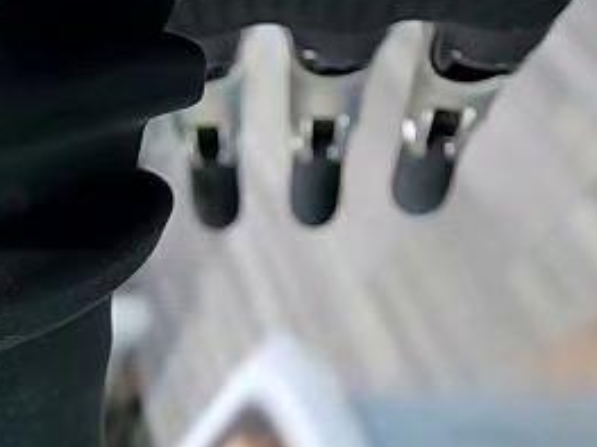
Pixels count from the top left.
### I need to know which of pixel column 69, row 250 and pixel column 566, row 171 is farther from the camera.
pixel column 566, row 171

### From the camera's point of view, which is nearer: pixel column 85, row 361 or pixel column 411, row 194?
pixel column 85, row 361

### Camera distance of pixel column 543, row 207? Answer in millimeters. Number only.
742

### If I drew a straight line from pixel column 69, row 250 to pixel column 523, row 336, how long would it be? Answer in millimeters. Number only.
759

### Tell me the distance from the camera to pixel column 523, row 336. Answer in millimeters. Number only.
761

